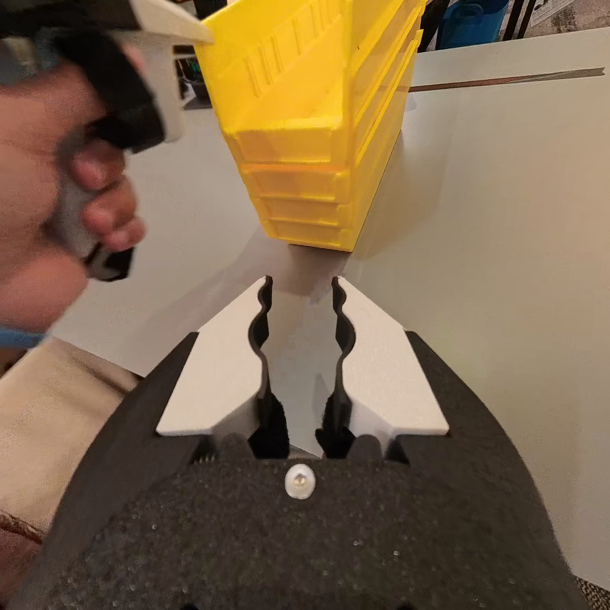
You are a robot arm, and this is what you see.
### depth from camera for point (363, 321)
Use cm. No need to be exact.
10

### quick q: the top bin at (280, 66) under 11 centimeters from the cam? (Y/N)
N.

### How far does point (552, 356) lie from the point of view of this shot? Use cm. No need to be exact.
19

### Please tell me the depth of point (453, 170) as seen from the camera. Use cm. No need to be exact.
32

### In this picture, how far from the camera is point (548, 263)? Use cm. No need to be exact.
22

### Is the camera closer to point (566, 185) than to point (146, 175)? (Y/N)
Y.

